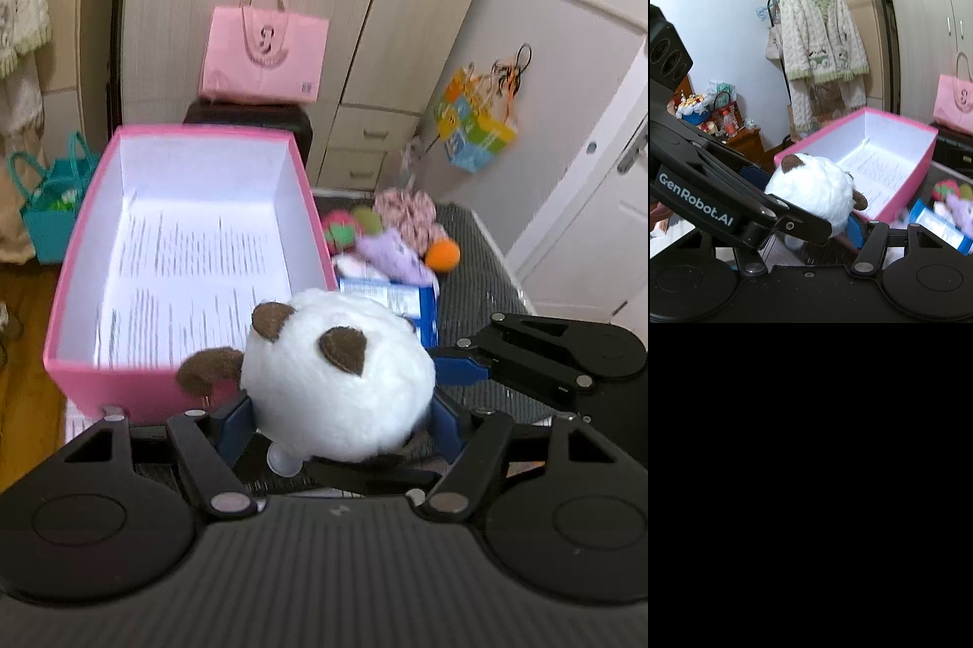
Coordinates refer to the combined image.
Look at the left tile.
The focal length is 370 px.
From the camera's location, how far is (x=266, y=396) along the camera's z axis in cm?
12.6

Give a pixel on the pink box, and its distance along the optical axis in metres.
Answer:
[98, 369], 0.190 metres

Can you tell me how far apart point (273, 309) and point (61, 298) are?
175 millimetres

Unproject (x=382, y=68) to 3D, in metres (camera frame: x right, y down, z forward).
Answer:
(0.184, -0.832, 1.000)

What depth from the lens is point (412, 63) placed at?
0.999 m

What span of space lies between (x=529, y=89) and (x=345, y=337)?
103.7 cm

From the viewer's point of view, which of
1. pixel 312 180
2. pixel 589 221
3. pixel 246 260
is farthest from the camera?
pixel 312 180

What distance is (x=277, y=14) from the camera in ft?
2.341

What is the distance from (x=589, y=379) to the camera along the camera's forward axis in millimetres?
129

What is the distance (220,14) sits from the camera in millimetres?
673

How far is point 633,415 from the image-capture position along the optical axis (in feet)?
0.356

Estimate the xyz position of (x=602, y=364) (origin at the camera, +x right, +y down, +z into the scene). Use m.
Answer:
(0.126, 0.020, 0.134)

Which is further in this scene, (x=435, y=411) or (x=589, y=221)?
(x=589, y=221)

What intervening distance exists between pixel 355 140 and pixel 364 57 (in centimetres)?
34.1

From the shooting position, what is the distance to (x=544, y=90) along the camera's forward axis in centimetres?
69.2

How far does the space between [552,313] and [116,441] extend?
4.999 ft

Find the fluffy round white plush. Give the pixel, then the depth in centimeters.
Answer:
(337, 384), 11.7 centimeters

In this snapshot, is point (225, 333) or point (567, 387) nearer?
point (567, 387)

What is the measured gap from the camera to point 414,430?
122 millimetres
